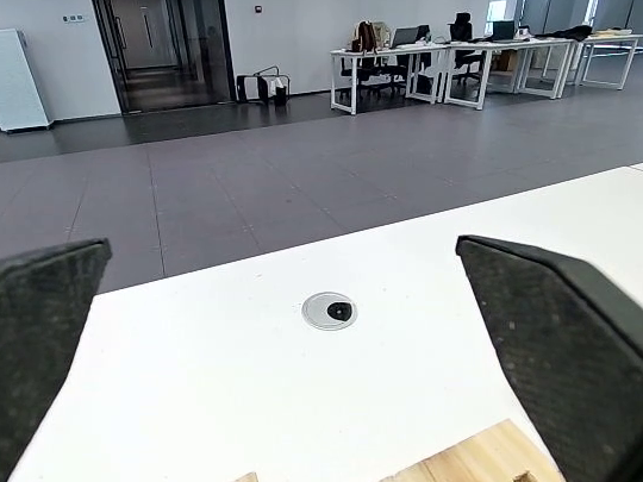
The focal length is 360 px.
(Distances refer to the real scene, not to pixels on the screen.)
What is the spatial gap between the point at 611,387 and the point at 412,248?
0.48 m

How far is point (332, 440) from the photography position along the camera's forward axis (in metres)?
0.28

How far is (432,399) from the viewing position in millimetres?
307

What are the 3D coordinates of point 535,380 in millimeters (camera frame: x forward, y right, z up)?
(72, 42, -27)

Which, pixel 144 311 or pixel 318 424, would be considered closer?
pixel 318 424

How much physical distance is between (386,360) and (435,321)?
83 millimetres

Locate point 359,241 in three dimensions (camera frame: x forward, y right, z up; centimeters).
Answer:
(54.9, 5.6, 0.0)

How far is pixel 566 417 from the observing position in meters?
0.06

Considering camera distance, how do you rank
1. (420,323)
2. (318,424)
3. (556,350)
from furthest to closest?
(420,323) > (318,424) > (556,350)

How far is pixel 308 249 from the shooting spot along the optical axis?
0.53 metres

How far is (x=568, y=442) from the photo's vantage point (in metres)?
0.06

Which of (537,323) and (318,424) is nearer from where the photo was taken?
(537,323)

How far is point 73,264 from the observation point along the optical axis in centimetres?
8.1

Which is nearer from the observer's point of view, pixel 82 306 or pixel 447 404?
pixel 82 306

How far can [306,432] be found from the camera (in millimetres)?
281

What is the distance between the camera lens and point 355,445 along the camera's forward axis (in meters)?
0.27

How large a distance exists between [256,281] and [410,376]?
0.728 feet

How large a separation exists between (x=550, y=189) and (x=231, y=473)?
0.71 metres

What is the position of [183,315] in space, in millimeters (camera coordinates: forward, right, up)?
(403, -156, -85)

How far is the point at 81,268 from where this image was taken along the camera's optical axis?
83 mm

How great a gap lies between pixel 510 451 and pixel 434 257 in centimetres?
29.3

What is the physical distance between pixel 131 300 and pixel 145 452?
208mm

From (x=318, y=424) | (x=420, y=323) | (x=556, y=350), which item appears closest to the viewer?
(x=556, y=350)
